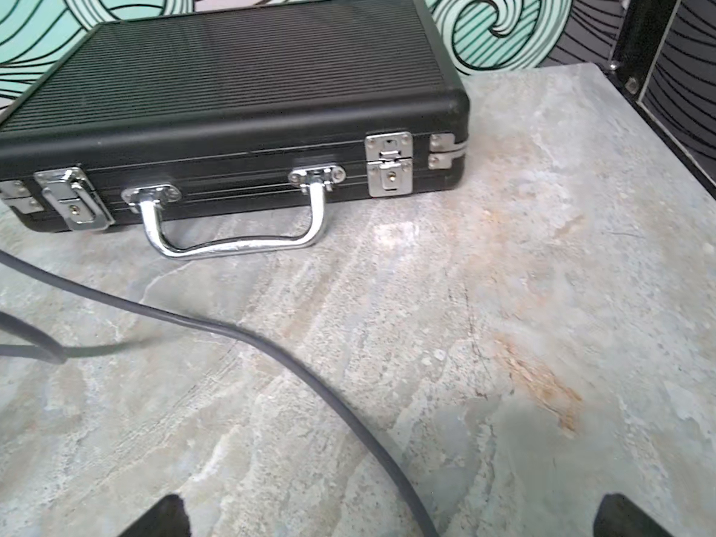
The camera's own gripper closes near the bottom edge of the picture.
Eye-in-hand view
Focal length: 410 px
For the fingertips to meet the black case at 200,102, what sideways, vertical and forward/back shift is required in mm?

Left 116 millimeters, then up 70 millimeters, then forward 213 millimeters

